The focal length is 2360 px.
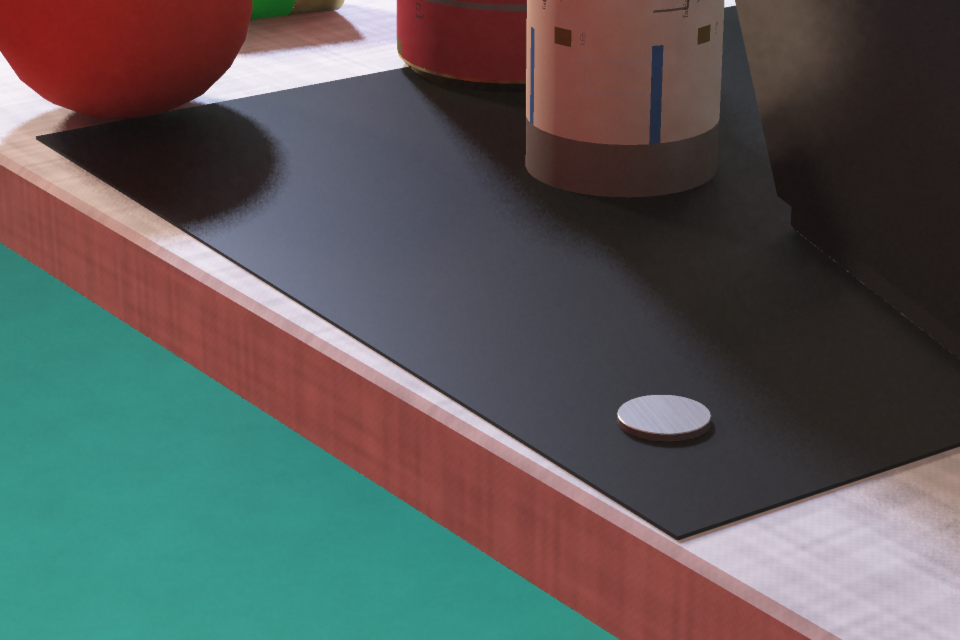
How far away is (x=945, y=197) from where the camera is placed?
51.2 centimetres

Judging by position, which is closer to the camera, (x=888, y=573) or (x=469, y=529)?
(x=888, y=573)

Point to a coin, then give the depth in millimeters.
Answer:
[664,418], 507 millimeters

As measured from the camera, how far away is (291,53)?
2.543 ft

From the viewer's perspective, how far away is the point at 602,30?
0.626 meters

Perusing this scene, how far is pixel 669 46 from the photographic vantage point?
629 millimetres

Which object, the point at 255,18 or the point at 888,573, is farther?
the point at 255,18

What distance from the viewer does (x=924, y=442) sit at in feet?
1.644

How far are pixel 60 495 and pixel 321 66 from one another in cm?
146.7

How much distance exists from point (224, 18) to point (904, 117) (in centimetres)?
23.9

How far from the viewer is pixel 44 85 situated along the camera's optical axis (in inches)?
26.96

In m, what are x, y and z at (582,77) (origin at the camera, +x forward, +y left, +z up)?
(0.633, -0.027, 0.065)

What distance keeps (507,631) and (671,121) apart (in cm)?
134.2

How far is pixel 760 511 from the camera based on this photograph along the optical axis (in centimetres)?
47.3

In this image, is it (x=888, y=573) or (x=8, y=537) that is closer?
(x=888, y=573)

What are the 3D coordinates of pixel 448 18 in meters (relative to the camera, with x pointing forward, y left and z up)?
(0.726, 0.010, 0.092)

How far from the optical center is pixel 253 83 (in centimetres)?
74.4

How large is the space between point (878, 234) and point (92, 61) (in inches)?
9.39
